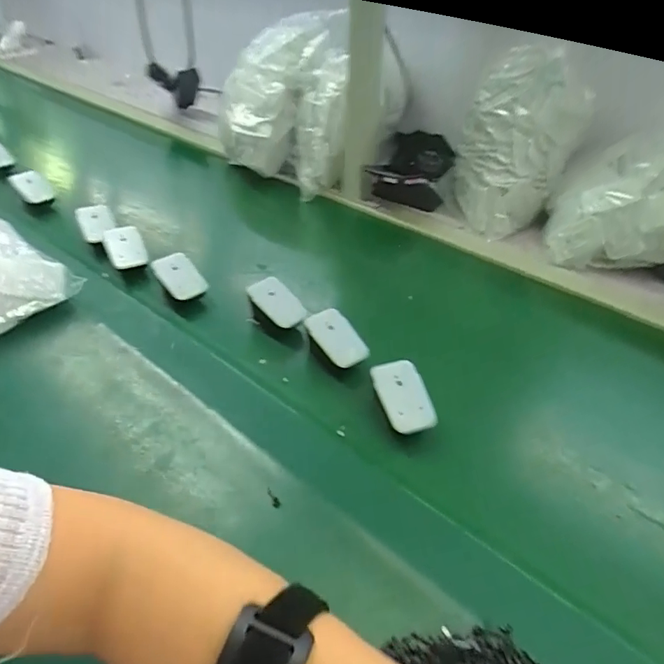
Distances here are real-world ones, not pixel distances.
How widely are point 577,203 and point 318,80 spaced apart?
372mm

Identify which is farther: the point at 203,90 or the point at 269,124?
the point at 203,90

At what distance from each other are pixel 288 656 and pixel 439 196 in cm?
65.5

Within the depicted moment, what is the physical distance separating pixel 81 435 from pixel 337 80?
534mm

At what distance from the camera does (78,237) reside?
639mm

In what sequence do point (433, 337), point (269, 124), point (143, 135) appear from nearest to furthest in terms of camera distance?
point (269, 124) → point (433, 337) → point (143, 135)

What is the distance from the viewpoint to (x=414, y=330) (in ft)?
2.69

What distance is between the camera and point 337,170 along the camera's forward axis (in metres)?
0.78

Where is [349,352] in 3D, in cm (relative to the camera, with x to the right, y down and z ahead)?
(1.8, 2.1, 49.3)

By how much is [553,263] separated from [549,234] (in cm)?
3.9

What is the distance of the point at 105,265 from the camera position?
61.6 centimetres

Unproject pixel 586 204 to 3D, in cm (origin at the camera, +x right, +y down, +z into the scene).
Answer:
(31.9, -16.0, 60.5)

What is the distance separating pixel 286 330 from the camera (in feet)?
1.76

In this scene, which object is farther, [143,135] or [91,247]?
[143,135]

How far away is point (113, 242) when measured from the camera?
625 millimetres

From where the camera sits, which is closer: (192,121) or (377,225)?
(377,225)

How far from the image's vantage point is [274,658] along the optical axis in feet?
0.67

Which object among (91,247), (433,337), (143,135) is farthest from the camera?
(143,135)

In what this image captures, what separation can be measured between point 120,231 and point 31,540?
481mm

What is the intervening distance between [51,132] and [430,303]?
906 millimetres

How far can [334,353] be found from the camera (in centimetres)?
49.4

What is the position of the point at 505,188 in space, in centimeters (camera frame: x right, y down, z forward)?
(22.8, -18.9, 63.3)

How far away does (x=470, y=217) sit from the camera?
2.295 feet
